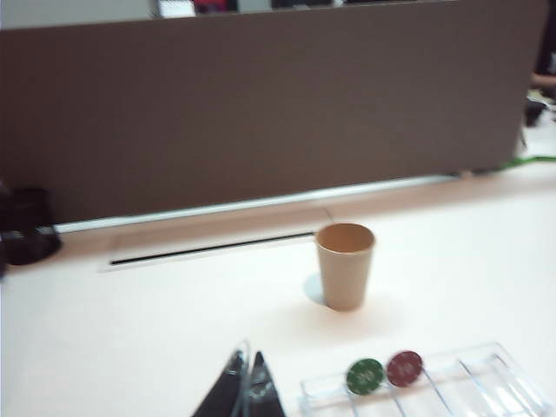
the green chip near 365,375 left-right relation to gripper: Right
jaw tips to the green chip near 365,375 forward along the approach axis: 18.7 cm
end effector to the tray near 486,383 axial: 19.0 cm
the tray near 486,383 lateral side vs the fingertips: Right
